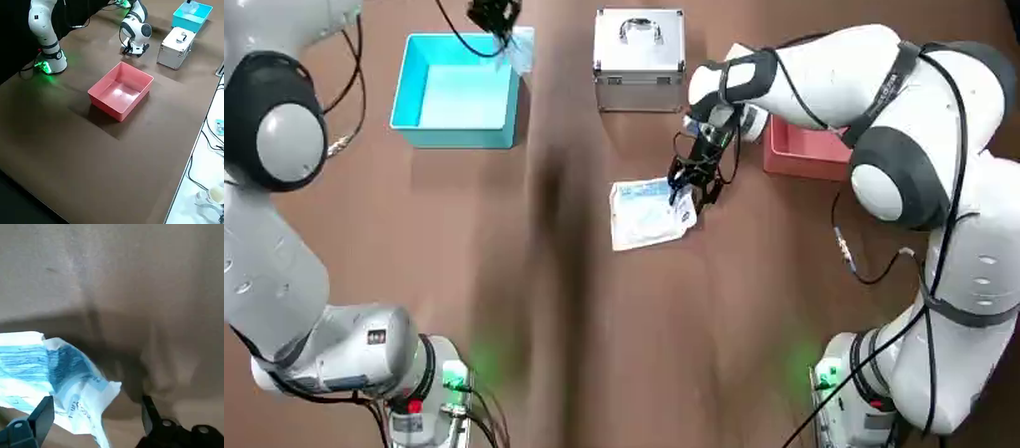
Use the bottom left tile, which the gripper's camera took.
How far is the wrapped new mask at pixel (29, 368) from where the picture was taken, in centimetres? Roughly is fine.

about 13 cm

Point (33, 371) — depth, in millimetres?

about 128 mm

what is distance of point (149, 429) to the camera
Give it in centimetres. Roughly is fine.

about 11 cm

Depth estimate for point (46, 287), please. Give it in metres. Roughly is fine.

about 0.11 m

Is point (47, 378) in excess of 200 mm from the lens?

no

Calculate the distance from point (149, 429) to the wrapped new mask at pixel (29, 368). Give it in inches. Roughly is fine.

about 4 in

